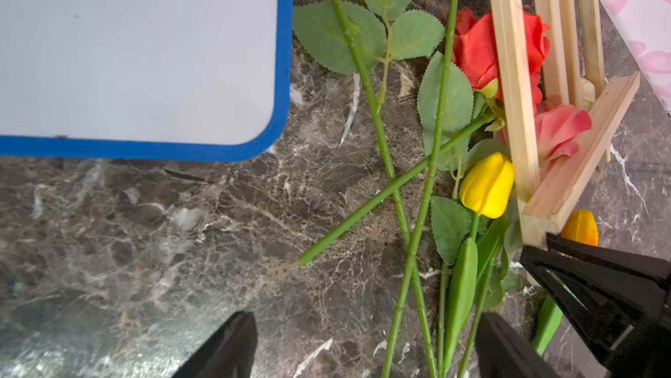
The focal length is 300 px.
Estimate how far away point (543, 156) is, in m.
0.23
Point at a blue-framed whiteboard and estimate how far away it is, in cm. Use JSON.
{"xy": [122, 1], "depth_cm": 9.6}
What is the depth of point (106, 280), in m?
0.13
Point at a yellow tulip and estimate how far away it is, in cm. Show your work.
Pixel: (488, 183)
Opposite edges: (477, 212), (500, 152)
Size in the image = √((500 − 477)² + (212 − 152)²) = 64 px
Real size ≈ 4.4 cm
Depth = focal length × real size / size in the image = 300 × 4.4 / 64 = 20.6 cm
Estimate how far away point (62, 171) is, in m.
0.12
